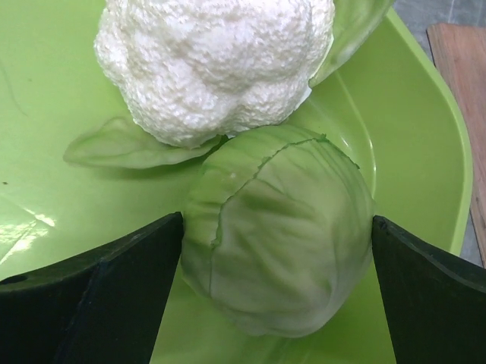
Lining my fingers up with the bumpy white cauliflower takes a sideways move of 0.9 in to the left.
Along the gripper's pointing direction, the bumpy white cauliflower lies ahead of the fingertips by 1.3 in.
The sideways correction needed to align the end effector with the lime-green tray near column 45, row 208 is 4.3 in to the left.
